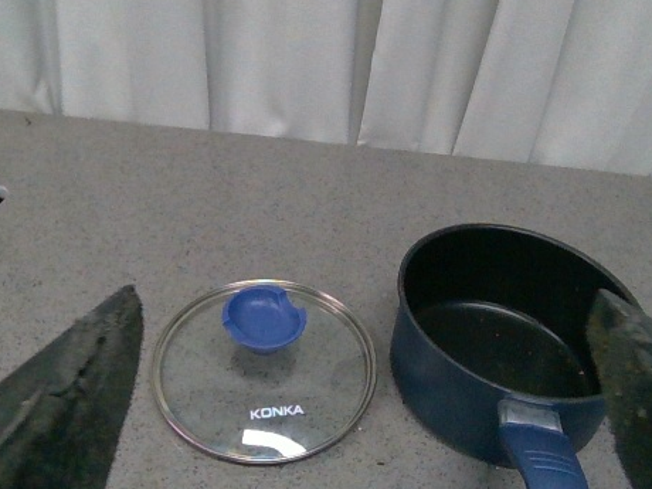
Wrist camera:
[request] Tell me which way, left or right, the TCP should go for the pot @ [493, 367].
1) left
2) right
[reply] 2
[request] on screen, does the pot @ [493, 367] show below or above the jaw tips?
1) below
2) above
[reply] 1
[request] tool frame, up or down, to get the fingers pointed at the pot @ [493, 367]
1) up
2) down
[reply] 2
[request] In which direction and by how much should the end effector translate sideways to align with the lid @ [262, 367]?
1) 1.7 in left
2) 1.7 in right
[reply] 1
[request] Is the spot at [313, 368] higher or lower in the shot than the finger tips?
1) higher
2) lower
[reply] 2
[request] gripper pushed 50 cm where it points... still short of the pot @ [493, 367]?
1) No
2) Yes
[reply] 1
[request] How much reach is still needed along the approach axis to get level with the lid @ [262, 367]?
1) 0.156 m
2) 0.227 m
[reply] 2
